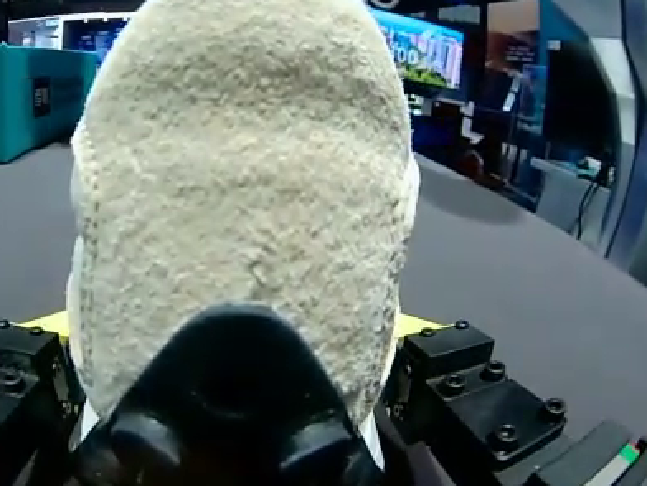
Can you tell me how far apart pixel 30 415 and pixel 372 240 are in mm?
77

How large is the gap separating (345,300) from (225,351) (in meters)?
0.023

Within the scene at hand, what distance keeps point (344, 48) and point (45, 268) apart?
0.185 m

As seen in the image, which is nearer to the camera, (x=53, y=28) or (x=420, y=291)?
(x=420, y=291)

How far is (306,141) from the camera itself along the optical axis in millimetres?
59

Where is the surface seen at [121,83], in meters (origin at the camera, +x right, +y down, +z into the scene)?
(-0.035, -0.028, 0.050)

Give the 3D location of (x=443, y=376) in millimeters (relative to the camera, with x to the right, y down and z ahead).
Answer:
(29, 31, 75)

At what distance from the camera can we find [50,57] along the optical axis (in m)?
0.319

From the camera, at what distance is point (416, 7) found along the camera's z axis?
255.2cm

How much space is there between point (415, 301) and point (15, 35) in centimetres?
618.0

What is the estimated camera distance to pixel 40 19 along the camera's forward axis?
3.051 meters

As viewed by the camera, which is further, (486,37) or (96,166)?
(486,37)

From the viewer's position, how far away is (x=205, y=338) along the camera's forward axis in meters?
0.053

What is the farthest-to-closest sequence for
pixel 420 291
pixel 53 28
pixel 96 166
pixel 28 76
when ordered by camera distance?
pixel 53 28, pixel 28 76, pixel 420 291, pixel 96 166

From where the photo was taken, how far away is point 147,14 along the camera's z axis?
0.048 meters

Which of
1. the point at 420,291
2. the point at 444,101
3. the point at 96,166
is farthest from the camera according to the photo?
the point at 444,101

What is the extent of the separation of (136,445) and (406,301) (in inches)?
6.21

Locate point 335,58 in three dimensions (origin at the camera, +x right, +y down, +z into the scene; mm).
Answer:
(3, -33, 58)

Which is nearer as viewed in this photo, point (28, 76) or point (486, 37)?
point (28, 76)

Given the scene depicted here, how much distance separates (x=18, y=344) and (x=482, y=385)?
0.335ft

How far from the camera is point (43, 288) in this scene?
0.132 m

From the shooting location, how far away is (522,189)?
2.279 meters

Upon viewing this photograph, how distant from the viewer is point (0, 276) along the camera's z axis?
0.126m
